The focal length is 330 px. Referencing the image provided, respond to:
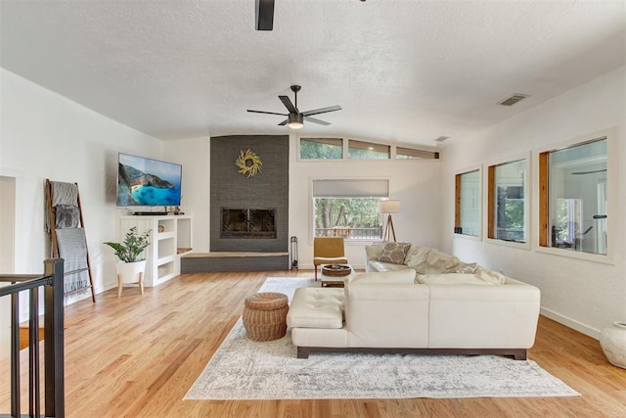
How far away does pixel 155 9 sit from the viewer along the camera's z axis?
262 cm

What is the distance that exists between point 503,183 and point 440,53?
2901 millimetres

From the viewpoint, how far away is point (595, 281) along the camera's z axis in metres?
3.44

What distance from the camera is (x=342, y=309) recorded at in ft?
10.3

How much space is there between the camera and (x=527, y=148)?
4.51 meters

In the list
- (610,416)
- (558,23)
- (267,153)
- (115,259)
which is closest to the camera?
(610,416)

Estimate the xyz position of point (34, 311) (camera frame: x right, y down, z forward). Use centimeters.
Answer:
(-129, 48, 155)

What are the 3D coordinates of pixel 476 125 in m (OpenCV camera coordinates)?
(2.64, -1.34, 5.39)

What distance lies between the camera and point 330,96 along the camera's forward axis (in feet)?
15.0

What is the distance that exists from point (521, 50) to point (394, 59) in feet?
3.65

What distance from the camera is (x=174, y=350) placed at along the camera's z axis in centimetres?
311

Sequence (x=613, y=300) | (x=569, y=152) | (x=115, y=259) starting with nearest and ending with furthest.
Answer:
(x=613, y=300)
(x=569, y=152)
(x=115, y=259)

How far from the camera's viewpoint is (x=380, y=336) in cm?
285

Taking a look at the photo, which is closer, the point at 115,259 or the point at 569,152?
the point at 569,152

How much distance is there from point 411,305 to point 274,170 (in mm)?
5229

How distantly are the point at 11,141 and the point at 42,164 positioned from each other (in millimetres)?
490

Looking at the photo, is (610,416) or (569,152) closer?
(610,416)

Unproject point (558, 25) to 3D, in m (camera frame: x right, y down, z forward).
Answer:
(1.89, -1.41, 2.58)

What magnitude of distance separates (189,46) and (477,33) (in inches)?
102

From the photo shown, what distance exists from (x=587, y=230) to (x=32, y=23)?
5.70 metres

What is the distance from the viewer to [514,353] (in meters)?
2.89

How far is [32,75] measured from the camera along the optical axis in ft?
12.4

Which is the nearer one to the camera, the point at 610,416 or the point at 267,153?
the point at 610,416
